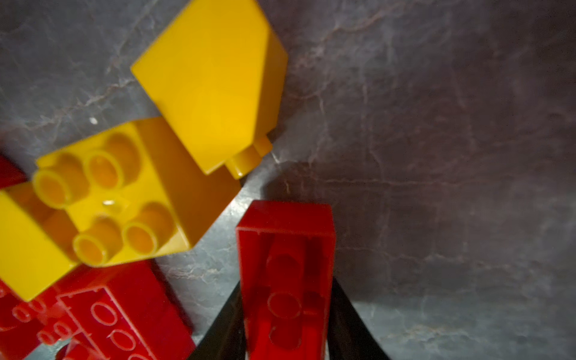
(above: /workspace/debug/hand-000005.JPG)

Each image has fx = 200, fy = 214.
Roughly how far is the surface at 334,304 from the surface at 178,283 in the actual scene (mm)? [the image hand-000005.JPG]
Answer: 85
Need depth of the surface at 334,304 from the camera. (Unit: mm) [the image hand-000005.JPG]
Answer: 75
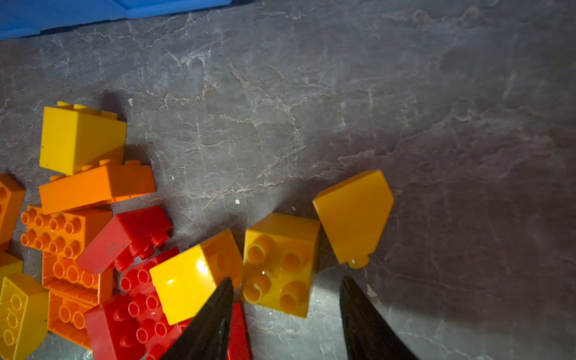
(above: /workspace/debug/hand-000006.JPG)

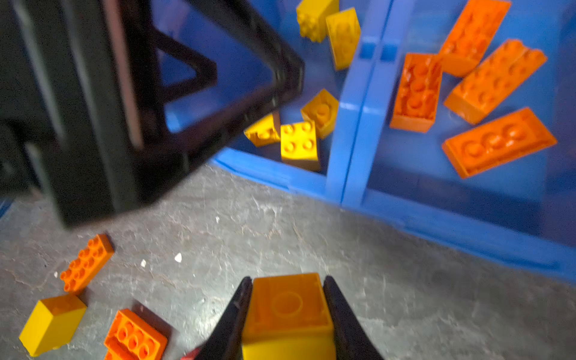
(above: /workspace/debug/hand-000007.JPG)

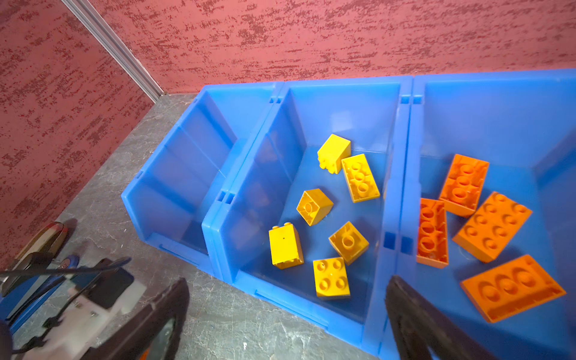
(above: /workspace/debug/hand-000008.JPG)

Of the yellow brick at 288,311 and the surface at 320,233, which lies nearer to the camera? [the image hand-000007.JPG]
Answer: yellow brick at 288,311
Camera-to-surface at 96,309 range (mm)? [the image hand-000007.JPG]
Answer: 237
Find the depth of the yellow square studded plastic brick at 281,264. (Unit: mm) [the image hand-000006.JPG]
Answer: 88
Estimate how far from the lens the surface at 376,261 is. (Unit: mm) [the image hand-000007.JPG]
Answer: 175
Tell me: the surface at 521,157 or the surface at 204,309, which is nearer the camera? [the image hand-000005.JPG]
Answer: surface at 521,157
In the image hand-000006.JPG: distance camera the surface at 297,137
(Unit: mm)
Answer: 124
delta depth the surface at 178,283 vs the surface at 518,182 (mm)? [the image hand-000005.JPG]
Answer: 39
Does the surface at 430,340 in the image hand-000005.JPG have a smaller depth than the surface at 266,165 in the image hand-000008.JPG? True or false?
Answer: True
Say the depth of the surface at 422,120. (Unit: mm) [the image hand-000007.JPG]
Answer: 169
